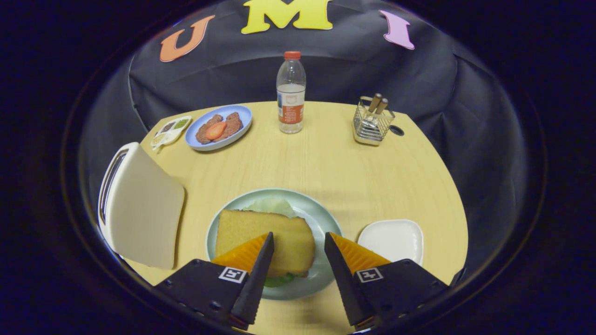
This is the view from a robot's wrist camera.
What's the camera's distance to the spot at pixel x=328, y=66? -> About 45.6 centimetres.
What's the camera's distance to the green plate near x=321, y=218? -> About 21.9 centimetres.
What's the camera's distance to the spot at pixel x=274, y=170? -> About 29.5 centimetres.
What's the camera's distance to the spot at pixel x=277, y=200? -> About 22.7 centimetres.
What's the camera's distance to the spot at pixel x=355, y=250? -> About 10.0 centimetres.
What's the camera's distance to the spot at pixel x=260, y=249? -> About 10.7 centimetres.
